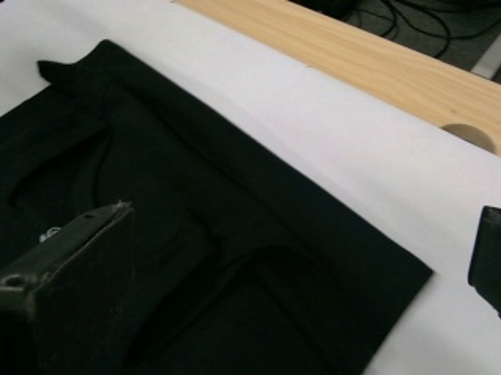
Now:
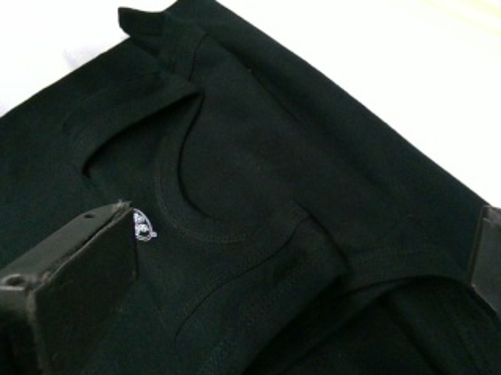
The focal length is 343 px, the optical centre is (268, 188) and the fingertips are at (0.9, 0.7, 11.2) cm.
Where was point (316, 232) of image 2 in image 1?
[196, 227]
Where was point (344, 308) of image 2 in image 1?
[218, 280]
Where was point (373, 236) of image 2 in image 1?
[237, 224]
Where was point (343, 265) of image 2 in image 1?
[212, 248]
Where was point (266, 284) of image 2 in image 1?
[153, 269]
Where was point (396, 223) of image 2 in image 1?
[254, 213]
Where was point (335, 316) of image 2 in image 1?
[212, 287]
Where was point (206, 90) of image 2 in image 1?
[114, 125]
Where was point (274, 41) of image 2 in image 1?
[169, 82]
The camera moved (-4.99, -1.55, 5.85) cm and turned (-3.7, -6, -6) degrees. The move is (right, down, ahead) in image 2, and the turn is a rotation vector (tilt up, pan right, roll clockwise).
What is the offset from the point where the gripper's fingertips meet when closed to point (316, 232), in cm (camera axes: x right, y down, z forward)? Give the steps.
Same point in image 1: (196, 227)
Lens distortion: small
Corrected for the turn = (196, 227) rotated by (3.7, 6, 6) degrees = (231, 199)
Shift in x = 231 - 316 = -85 px
Pixels from centre = 231 - 268 = -37 px
Depth = (focal length * move right - pixels from centre * move ahead) / shift = (343 * (-4.99) - (-37) * 5.85) / (-85) = (-1711.57 - (-216.45)) / (-85) = -1495.12 / (-85) = 17.6 cm
Right of the camera = (x - centre x) * depth / focal length = (316 - 268) * 17.6 / 343 = 2.5 cm
Down from the camera = (y - centre y) * depth / focal length = (232 - 188) * 17.6 / 343 = 2.3 cm
From the fingertips = (right, down, depth) - fingertips = (2.5, 2.3, 17.6) - (0.9, 0.7, 11.2) = (1.6, 1.6, 6.4) cm
Is that point where the fingertips would close? no
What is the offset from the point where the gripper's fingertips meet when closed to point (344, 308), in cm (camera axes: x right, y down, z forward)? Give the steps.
Same point in image 1: (218, 280)
Lens distortion: small
Corrected for the turn = (218, 280) rotated by (3.7, 6, 6) degrees = (247, 252)
Shift in x = 247 - 344 = -97 px
Pixels from centre = 247 - 268 = -21 px
Depth = (focal length * move right - pixels from centre * move ahead) / shift = (343 * (-4.99) - (-21) * 5.85) / (-97) = (-1711.57 - (-122.85)) / (-97) = -1588.72 / (-97) = 16.4 cm
Right of the camera = (x - centre x) * depth / focal length = (344 - 268) * 16.4 / 343 = 3.6 cm
Down from the camera = (y - centre y) * depth / focal length = (308 - 188) * 16.4 / 343 = 5.7 cm
From the fingertips = (right, down, depth) - fingertips = (3.6, 5.7, 16.4) - (0.9, 0.7, 11.2) = (2.7, 5.0, 5.2) cm
Is that point where the fingertips would close? no
